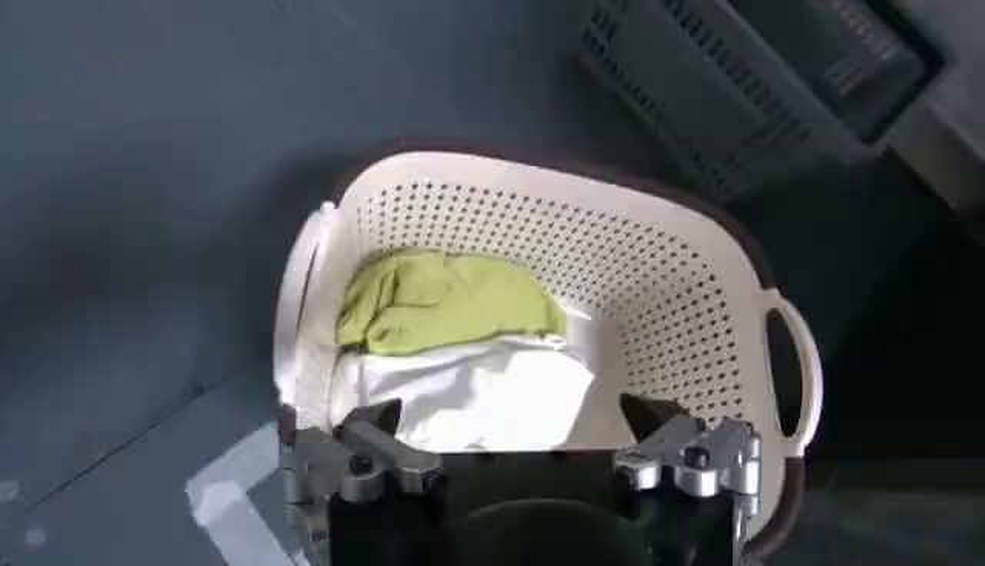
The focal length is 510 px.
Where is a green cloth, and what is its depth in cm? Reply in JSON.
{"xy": [448, 297], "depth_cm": 46.1}
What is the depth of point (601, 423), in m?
0.550
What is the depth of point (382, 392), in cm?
40.6
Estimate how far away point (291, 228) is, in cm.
56.7
